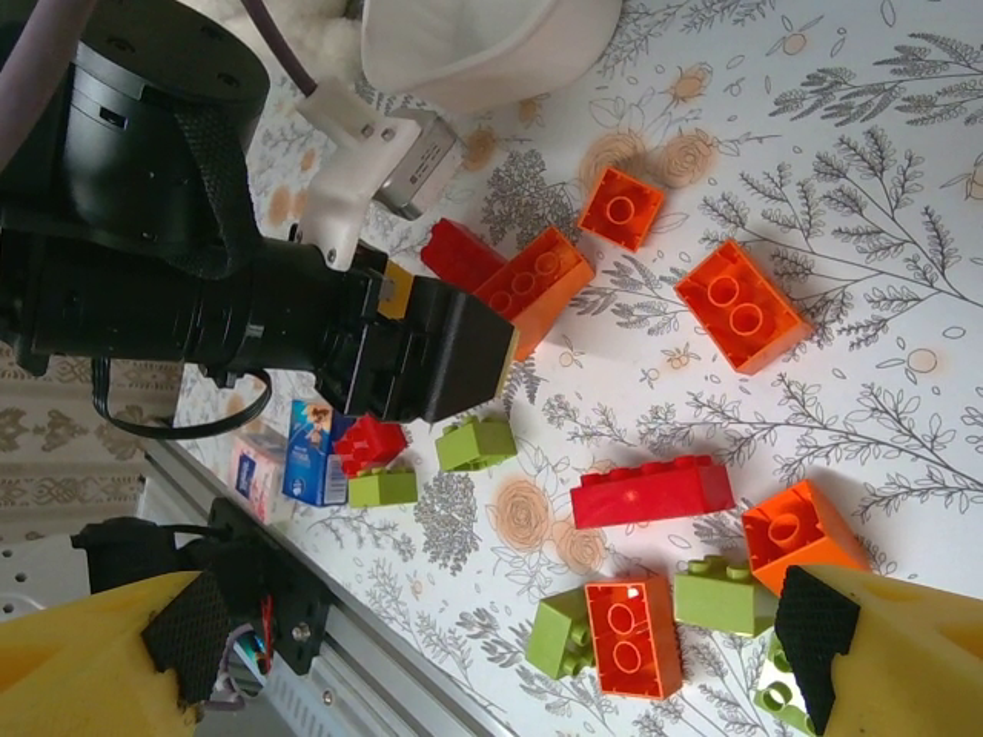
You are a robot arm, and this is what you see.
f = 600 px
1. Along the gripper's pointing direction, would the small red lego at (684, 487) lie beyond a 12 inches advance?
Nope
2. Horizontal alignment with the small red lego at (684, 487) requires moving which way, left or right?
To line up with the small red lego at (684, 487), the gripper must shift right.
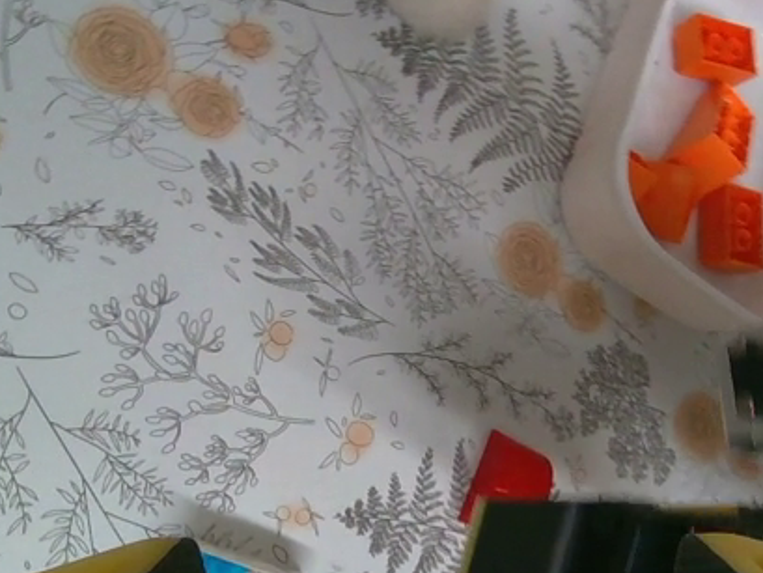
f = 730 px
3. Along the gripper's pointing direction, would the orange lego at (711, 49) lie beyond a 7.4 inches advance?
Yep
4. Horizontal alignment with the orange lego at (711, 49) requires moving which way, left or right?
To line up with the orange lego at (711, 49), the gripper must shift right.
